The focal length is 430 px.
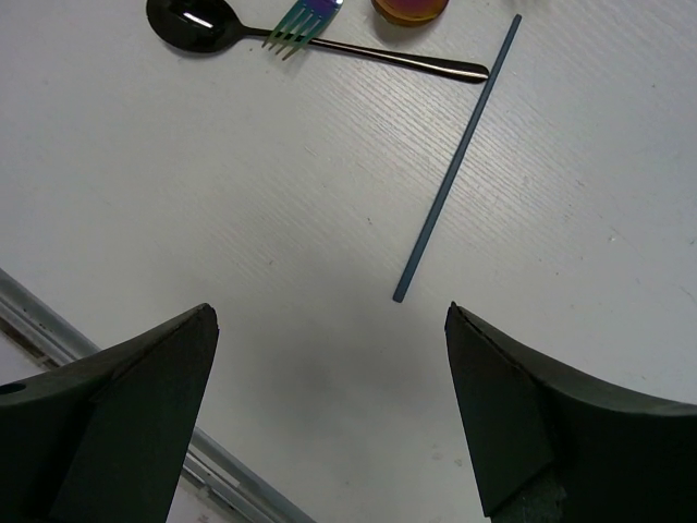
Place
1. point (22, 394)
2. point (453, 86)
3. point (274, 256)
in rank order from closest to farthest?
point (22, 394) → point (453, 86) → point (274, 256)

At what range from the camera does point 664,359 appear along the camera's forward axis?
0.272 m

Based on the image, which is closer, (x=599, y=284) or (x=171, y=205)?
(x=599, y=284)

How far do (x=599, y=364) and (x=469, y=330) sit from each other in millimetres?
207

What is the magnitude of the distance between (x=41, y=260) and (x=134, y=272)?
0.240ft

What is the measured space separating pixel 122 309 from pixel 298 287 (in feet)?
0.435

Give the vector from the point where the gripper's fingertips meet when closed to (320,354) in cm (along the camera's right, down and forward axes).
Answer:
(-1.3, 4.3, 14.6)

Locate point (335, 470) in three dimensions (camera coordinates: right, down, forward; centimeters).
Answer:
(-0.9, 14.6, 30.8)

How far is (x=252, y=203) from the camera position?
11.24 inches

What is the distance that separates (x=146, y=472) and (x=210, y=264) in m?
0.209

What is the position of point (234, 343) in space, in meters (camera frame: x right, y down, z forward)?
(-0.081, 0.054, 0.302)

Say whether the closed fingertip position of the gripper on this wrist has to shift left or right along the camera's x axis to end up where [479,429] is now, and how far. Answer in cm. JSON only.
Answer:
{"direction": "right", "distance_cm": 4.1}

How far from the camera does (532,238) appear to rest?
0.269 meters

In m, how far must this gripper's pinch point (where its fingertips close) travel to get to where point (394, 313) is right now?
0.142

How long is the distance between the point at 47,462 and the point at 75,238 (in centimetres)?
28.5

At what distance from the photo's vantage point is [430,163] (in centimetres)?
27.0

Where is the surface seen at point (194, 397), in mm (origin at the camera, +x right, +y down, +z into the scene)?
(-46, 39, 128)

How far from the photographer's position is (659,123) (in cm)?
25.2

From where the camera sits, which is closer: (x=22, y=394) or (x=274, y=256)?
(x=22, y=394)

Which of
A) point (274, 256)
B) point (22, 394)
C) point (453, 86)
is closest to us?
point (22, 394)

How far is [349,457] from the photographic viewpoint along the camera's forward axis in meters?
0.305

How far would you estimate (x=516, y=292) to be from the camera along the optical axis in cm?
27.5

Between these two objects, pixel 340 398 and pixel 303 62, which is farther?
pixel 340 398

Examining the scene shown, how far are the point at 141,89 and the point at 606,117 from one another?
0.297 metres

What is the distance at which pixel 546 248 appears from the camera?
0.884ft

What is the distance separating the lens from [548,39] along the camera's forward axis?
0.252 meters

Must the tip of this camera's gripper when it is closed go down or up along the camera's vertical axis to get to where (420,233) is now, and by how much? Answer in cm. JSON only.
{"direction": "up", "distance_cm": 3.9}
